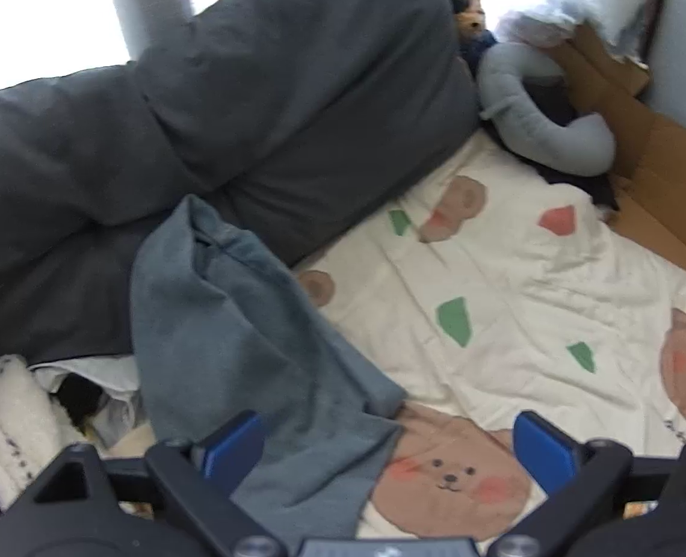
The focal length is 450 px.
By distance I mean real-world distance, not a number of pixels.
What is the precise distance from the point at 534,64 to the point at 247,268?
65.5cm

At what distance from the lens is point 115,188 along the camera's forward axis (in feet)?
1.61

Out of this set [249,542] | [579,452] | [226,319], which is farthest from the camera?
[226,319]

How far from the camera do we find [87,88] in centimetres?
43.2

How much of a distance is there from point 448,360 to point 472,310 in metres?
0.09

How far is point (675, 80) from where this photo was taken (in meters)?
0.60

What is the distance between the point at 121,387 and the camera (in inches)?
20.48

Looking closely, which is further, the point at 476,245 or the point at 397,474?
the point at 476,245

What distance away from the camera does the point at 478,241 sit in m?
0.70

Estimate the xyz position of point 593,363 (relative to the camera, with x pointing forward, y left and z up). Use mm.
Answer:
(571, -365, -121)

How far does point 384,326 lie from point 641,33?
0.72 m

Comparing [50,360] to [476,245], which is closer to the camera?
[50,360]

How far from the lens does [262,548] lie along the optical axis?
5.9 cm

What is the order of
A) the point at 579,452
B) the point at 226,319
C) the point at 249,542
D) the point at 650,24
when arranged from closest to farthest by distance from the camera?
the point at 249,542
the point at 579,452
the point at 226,319
the point at 650,24

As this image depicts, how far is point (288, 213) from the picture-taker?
650 millimetres

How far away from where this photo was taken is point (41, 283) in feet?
1.54

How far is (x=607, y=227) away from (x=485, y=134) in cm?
28.6

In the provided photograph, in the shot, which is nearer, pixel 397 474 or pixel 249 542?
pixel 249 542

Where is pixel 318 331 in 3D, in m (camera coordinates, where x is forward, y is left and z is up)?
(0.538, 0.031, -0.063)

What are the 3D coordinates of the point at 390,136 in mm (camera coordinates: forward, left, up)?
(671, -70, 222)

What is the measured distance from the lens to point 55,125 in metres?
0.41

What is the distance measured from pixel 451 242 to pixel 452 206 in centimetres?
7.1

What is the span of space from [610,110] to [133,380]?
0.95 metres
